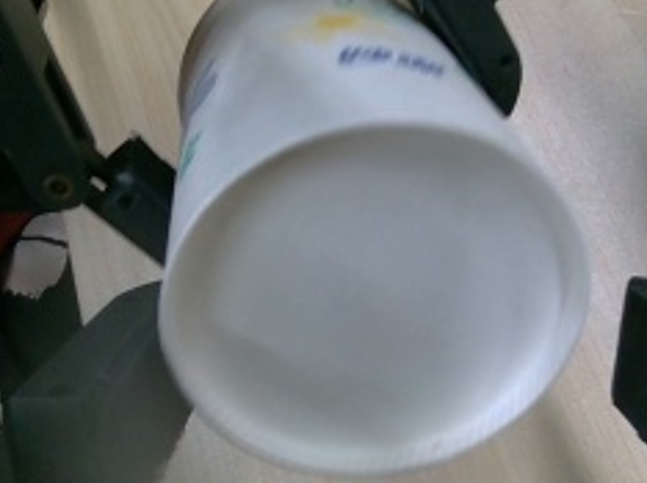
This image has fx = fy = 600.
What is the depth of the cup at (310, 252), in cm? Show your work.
Actual size ≈ 5.3 cm
Endpoints: (169, 367), (491, 106)
Size in the image = √((491 − 169)² + (367 − 106)²) = 414 px
Distance = focal length × actual size ÷ size in the image = 600 × 5.3 ÷ 414 = 7.7 cm
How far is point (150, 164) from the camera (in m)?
0.115
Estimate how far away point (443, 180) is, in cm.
7.3
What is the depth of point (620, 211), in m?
0.158
